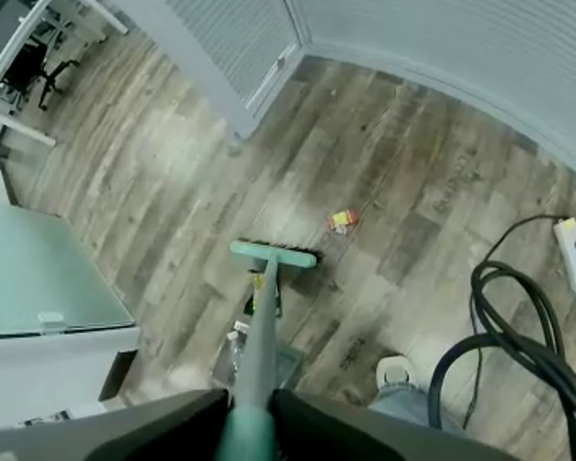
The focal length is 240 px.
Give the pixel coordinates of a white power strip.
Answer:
(573, 249)

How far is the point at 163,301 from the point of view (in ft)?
2.918

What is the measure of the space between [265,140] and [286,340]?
732 millimetres

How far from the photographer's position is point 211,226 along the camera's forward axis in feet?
2.985

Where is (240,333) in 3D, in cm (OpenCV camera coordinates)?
(-15.6, 34.8, 77.2)

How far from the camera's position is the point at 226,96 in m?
0.782

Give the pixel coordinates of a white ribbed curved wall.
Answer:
(497,15)

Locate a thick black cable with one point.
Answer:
(533, 356)

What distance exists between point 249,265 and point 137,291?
563 millimetres

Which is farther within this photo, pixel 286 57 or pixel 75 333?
pixel 286 57

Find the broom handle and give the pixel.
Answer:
[253, 356]

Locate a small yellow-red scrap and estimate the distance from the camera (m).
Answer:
[343,219], 0.773 m

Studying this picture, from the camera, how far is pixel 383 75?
885mm

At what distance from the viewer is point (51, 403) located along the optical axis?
0.521 meters

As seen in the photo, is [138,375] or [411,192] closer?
[411,192]

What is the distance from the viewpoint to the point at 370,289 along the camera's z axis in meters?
0.707

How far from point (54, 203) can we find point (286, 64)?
182.7cm

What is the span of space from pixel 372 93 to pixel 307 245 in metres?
0.623

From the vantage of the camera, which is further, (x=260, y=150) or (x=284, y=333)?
(x=260, y=150)

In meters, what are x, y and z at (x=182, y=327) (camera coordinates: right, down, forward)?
(-0.404, 0.366, 0.837)

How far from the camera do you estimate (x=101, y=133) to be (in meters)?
1.353

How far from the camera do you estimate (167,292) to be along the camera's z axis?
892mm
